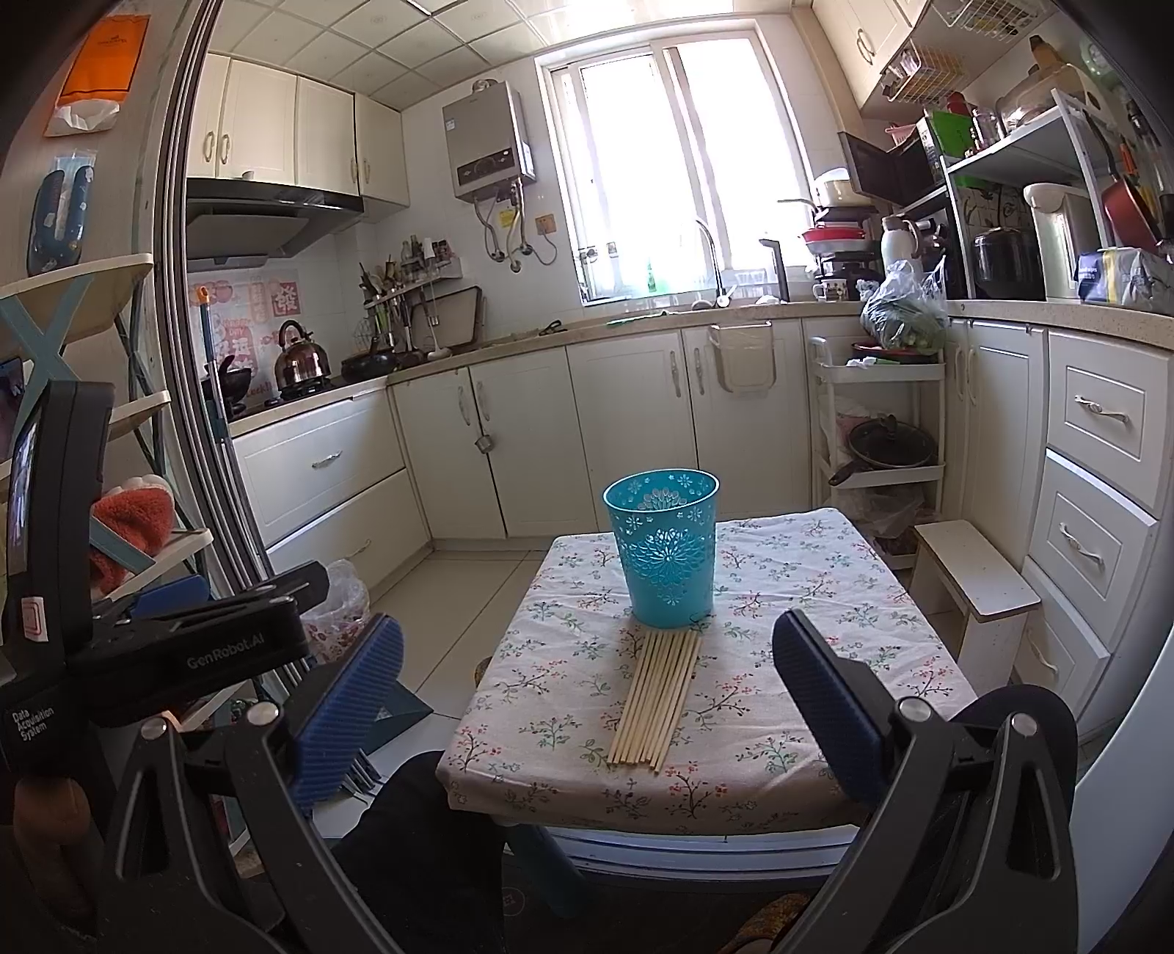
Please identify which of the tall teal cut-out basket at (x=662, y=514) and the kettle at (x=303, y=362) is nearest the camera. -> The tall teal cut-out basket.
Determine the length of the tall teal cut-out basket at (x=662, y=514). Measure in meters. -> Roughly 0.193 m.
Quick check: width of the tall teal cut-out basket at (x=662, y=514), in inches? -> Roughly 4.2 in.
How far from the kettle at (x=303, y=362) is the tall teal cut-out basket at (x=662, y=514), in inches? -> Roughly 63.1 in.
